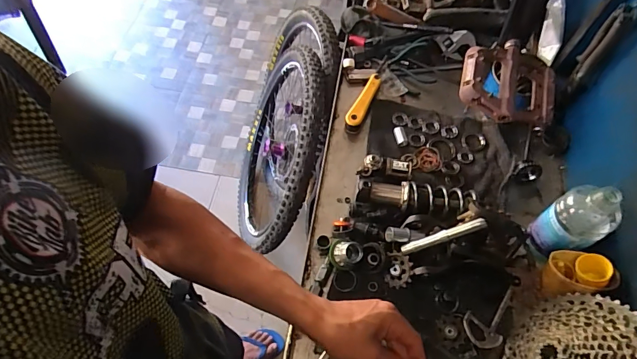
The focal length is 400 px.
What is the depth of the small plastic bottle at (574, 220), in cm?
56.2
